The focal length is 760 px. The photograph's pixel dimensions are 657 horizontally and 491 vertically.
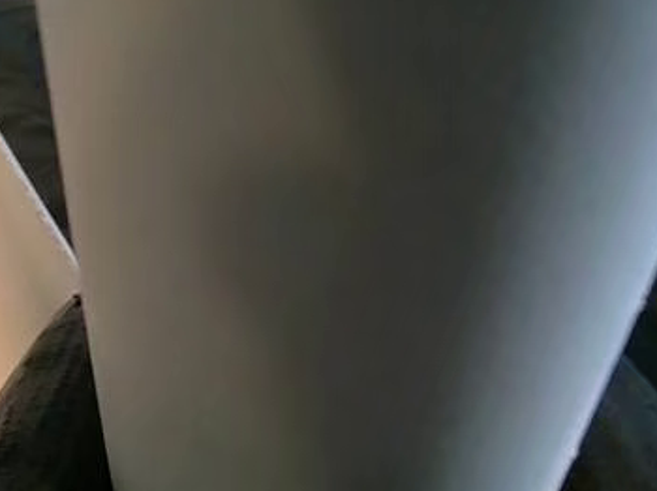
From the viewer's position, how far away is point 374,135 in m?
0.04

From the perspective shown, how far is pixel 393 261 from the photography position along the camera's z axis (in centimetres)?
4.9

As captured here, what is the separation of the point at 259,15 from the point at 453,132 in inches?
0.50

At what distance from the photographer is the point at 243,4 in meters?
0.04

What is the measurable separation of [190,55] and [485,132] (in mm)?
18

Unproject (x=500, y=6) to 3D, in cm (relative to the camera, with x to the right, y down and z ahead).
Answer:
(0.9, -1.3, 4.1)

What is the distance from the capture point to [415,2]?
0.134ft

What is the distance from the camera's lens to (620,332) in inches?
2.29

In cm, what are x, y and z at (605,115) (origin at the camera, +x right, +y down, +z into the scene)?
(1.6, -0.8, 4.7)

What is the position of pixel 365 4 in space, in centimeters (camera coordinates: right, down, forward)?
(0.2, -1.3, 4.1)

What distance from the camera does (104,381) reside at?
5.7cm

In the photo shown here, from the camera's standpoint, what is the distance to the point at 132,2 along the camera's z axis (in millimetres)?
43

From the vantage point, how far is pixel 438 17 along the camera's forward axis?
4.1 centimetres

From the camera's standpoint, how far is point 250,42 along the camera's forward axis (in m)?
0.04
